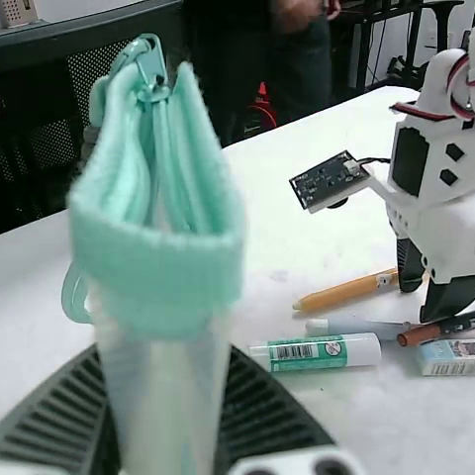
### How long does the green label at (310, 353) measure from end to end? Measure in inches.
1.8 in

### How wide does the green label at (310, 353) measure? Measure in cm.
1.7 cm

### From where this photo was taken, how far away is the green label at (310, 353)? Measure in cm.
27.9 cm

